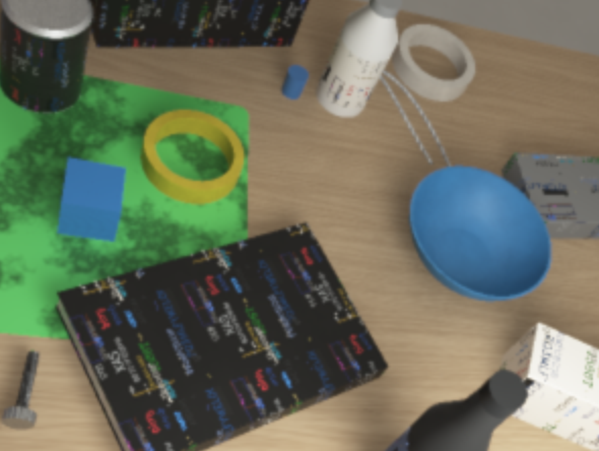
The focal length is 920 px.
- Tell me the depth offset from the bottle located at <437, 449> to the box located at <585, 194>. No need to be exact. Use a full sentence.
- The range offset of the box located at <585, 194> beyond the bottle located at <437, 449> is 36 centimetres.
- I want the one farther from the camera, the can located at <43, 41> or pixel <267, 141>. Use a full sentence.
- Between pixel <267, 141> and the can located at <43, 41>, the one that lies farther from the camera is pixel <267, 141>.
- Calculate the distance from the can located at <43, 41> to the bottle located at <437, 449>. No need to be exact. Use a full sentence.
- Between the can located at <43, 41> and the bottle located at <437, 449>, the distance is 48 centimetres.
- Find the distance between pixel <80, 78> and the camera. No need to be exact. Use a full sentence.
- The depth of pixel <80, 78> is 91 centimetres.
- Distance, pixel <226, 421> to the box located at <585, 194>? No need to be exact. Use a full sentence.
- Going straight from pixel <226, 421> to the box located at <585, 194> covers 51 centimetres.
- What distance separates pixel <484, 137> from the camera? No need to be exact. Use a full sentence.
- Looking through the camera, pixel <484, 137> is about 108 centimetres away.
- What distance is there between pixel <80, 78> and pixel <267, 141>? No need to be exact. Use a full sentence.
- The real-world distance between pixel <80, 78> and pixel <267, 141> is approximately 19 centimetres.
